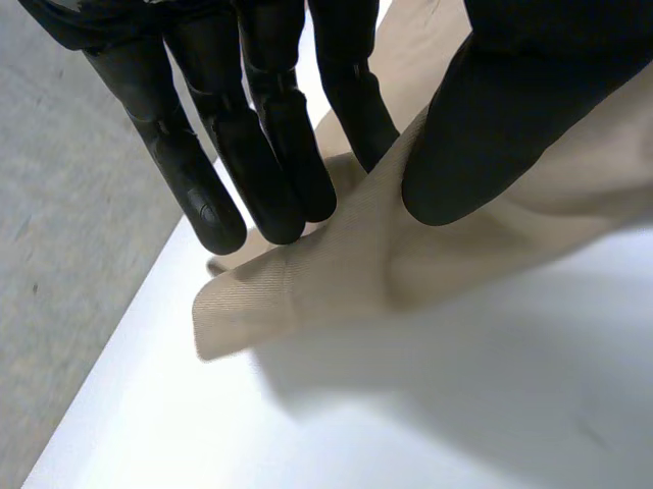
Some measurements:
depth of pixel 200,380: 26.7 cm
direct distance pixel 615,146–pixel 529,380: 9.0 cm
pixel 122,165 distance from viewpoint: 50.7 cm
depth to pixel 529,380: 12.7 cm
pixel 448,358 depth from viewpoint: 15.0 cm
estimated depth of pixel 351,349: 18.5 cm
